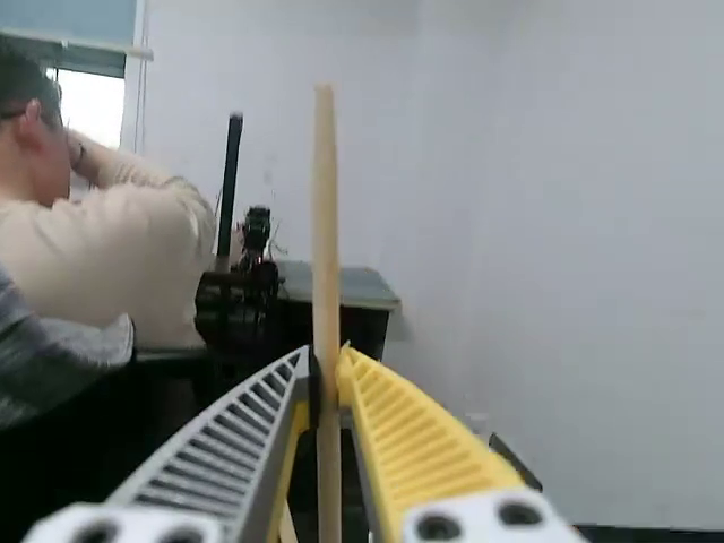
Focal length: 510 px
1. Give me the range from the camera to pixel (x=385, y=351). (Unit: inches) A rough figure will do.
68 in or so.
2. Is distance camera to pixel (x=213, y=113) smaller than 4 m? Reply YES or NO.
YES
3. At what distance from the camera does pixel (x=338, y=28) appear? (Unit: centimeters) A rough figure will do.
Pixel (x=338, y=28) sits about 163 cm away.
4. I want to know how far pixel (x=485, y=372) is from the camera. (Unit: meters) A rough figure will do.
Pixel (x=485, y=372) sits about 1.52 m away.
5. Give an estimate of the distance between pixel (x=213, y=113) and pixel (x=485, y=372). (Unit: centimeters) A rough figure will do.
~118 cm
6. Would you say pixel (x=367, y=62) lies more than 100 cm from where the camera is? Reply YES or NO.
YES
